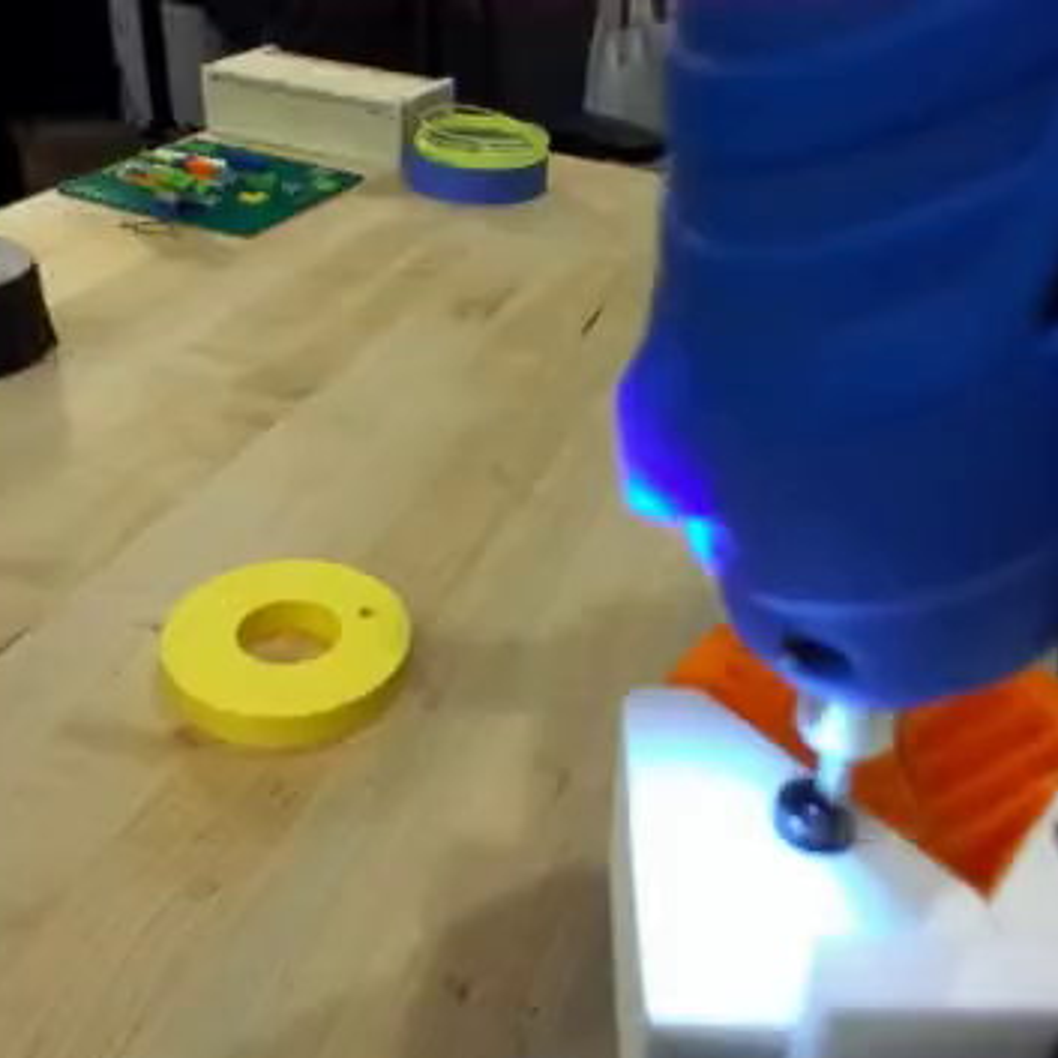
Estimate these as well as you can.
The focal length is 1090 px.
What does the yellow spool near x=271, y=705 measure across? Reply in plain English.
Answer:
Close to 85mm.
The green board near x=286, y=184 — depth? Reply in plain English.
Answer:
Somewhere near 845mm.
Which is at less depth: the white box near x=337, y=109 or the yellow spool near x=271, y=705? Reply in plain English.
Answer:
the yellow spool
